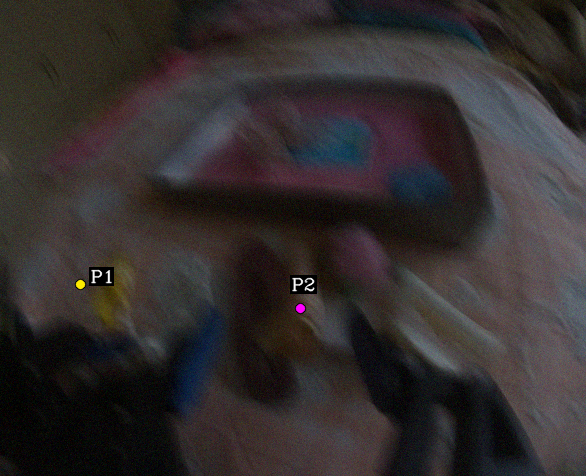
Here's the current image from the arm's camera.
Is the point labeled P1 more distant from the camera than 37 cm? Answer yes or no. no
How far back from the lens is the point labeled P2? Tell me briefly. 13.0 cm.
